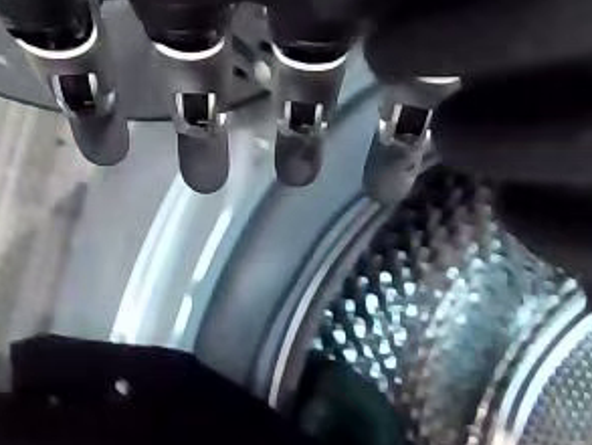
Camera-to-surface at (392, 92) range?
Answer:
about 15.3 cm
Guess how far the surface at (136, 278) is from the lens.
Answer:
about 34.7 cm
Nearer to camera: the surface at (308, 292), or the surface at (203, 112)?
Answer:
the surface at (203, 112)
Find how much deeper the surface at (233, 201) is than the surface at (81, 134) in this image.
Answer:
about 18.6 cm
What's the camera depth reading for the surface at (77, 55)?
Answer:
about 14.0 cm
